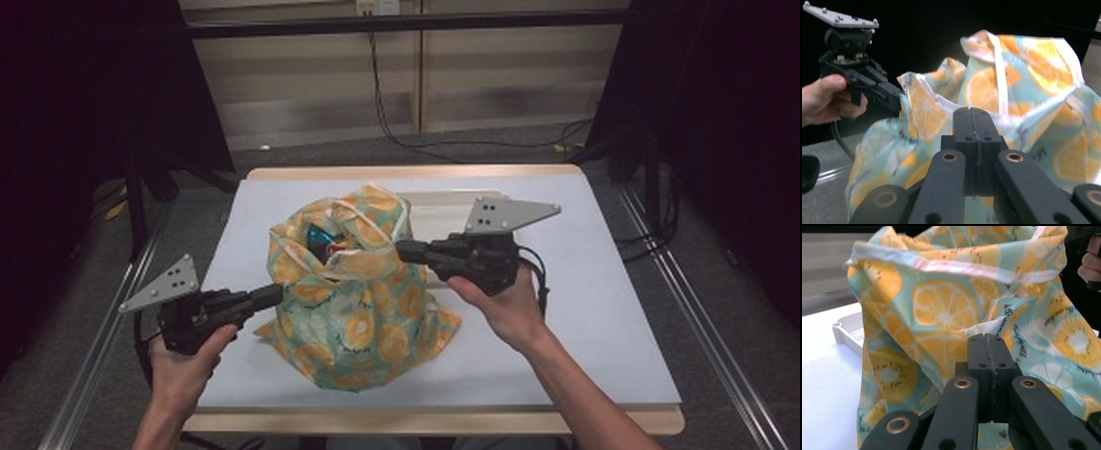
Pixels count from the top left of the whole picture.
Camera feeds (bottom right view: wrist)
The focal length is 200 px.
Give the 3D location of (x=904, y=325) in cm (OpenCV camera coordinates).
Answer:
(-2.7, -0.7, 11.9)

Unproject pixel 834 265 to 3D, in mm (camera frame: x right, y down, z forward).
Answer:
(-817, -507, 1466)

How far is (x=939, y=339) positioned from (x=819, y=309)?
6.221 feet

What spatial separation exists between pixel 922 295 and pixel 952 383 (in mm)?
77

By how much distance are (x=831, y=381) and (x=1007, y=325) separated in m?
0.286

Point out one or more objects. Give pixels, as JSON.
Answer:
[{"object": "white tray", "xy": [850, 335]}]

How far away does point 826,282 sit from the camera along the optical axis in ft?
4.842

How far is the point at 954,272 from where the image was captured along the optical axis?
0.138m

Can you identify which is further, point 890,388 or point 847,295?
point 847,295

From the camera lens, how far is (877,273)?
0.424ft

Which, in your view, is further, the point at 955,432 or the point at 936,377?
the point at 936,377

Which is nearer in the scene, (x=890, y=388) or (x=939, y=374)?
(x=939, y=374)

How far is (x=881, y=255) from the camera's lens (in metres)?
0.134

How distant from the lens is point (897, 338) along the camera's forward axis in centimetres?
12.8

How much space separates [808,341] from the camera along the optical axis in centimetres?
38.2

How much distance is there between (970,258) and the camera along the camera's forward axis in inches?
5.53

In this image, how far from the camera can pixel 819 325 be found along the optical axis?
1.399 ft

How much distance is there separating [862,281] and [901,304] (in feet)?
0.118
